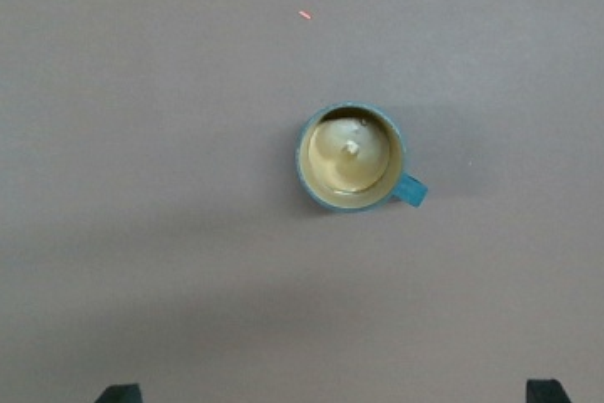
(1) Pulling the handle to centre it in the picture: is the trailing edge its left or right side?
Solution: right
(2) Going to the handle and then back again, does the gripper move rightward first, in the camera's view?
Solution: yes
